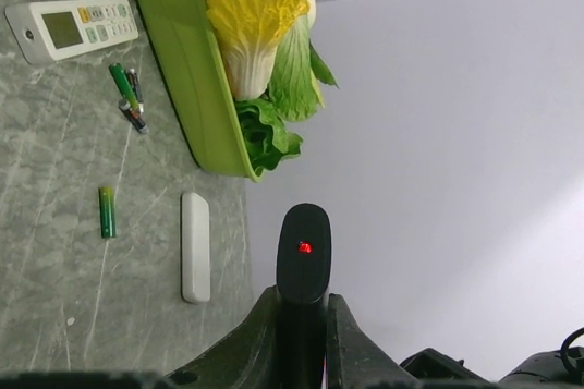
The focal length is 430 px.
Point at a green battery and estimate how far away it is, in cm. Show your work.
Pixel: (106, 193)
Opposite edges: (106, 186), (109, 237)
Size in the image = sqrt((109 - 106)^2 + (237 - 186)^2) = 51 px
Physical size ≈ 4.3 cm
Distance from the camera = focal length * physical size / size in the image = 430 * 4.3 / 51 = 36.3 cm
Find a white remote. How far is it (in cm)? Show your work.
Pixel: (195, 277)
Opposite edges: (194, 193), (196, 302)
Size in the image = sqrt((196 - 194)^2 + (302 - 193)^2) = 109 px
Physical size ≈ 13.4 cm
Distance from the camera = focal length * physical size / size in the image = 430 * 13.4 / 109 = 52.9 cm
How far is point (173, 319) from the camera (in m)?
0.471
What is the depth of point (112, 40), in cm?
36.3
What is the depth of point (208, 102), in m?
0.499
